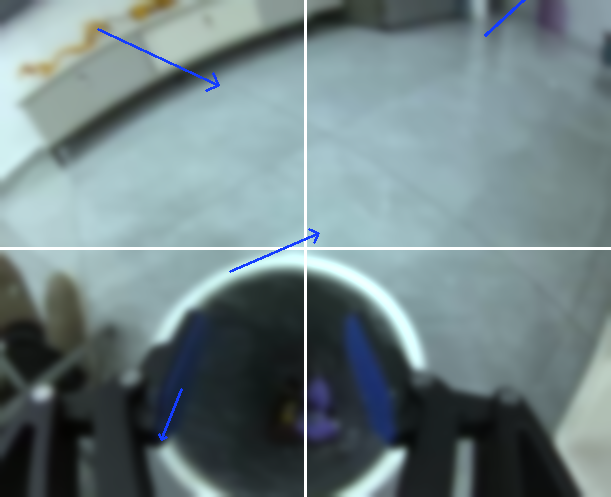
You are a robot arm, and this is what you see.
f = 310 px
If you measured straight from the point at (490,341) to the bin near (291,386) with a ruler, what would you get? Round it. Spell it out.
Thirty-five centimetres.
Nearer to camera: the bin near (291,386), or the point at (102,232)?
The bin near (291,386).
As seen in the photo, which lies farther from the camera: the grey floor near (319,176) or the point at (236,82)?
The point at (236,82).
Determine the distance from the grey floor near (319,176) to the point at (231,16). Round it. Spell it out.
One hundred eight centimetres.
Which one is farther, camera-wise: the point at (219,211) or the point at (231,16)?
The point at (231,16).
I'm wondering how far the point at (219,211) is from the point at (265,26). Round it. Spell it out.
One hundred nineteen centimetres.
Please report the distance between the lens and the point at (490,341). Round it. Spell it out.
Forty-seven centimetres.
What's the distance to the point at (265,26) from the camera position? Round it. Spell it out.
One hundred thirty centimetres.
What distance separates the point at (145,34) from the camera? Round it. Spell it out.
Ninety-eight centimetres.
